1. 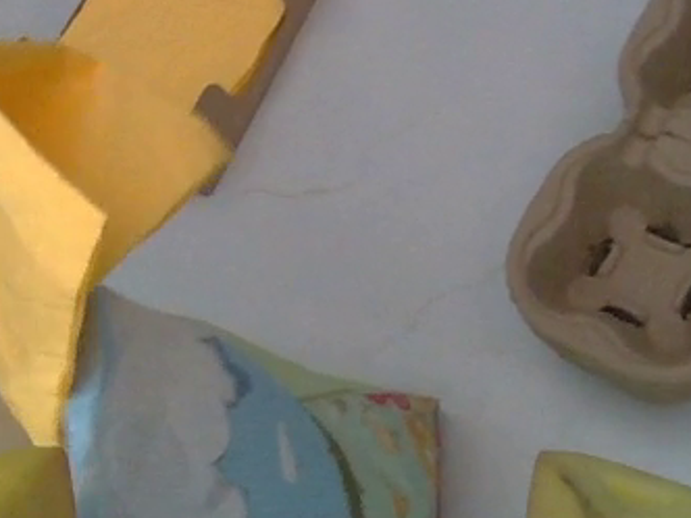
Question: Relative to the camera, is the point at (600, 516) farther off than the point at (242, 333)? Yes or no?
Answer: No

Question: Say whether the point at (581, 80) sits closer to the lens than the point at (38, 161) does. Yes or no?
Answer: No

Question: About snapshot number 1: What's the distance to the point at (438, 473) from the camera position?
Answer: 0.414 m

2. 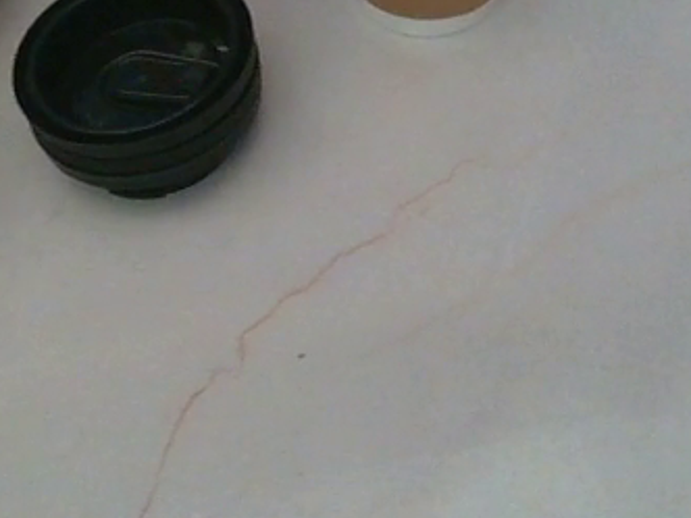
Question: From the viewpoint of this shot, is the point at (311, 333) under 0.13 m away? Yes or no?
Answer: No

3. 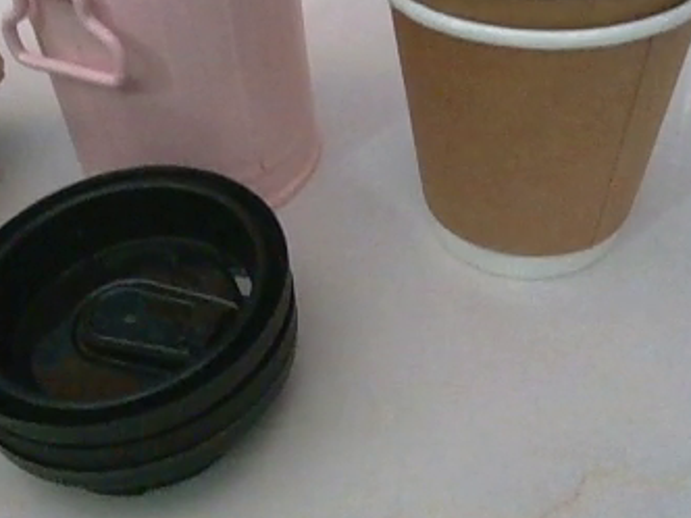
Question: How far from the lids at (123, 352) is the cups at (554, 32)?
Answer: 0.132 m

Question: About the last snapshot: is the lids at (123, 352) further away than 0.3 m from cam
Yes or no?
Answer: No

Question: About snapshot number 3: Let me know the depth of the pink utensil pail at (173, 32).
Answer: 0.227 m

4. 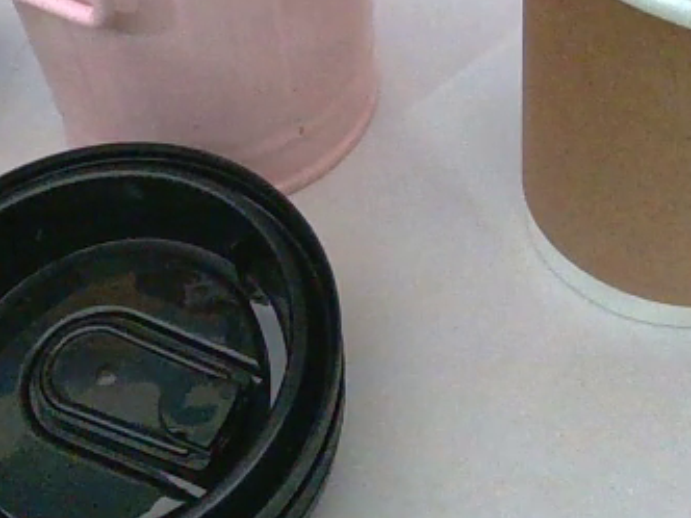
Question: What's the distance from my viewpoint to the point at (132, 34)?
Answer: 0.159 m

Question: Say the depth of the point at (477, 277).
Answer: 0.196 m

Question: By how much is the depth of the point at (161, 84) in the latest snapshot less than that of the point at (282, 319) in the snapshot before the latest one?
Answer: 0.034 m

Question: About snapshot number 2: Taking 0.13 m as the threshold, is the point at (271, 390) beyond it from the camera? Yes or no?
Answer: Yes

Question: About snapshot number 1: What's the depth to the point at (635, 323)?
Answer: 0.396 m

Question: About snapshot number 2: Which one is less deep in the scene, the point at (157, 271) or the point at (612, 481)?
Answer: The point at (612, 481)

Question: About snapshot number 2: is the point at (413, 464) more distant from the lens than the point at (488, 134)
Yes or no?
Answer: No

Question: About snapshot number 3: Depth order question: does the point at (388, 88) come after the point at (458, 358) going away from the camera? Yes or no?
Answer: Yes

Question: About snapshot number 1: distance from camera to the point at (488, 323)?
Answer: 0.465 m

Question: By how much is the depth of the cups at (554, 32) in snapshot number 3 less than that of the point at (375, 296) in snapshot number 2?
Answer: 0.095 m

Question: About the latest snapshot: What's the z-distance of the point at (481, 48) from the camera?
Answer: 0.242 m

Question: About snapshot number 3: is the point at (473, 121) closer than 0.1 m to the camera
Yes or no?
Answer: No

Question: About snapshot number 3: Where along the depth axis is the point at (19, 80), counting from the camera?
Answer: 0.370 m

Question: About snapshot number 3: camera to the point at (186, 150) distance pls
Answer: 0.256 m

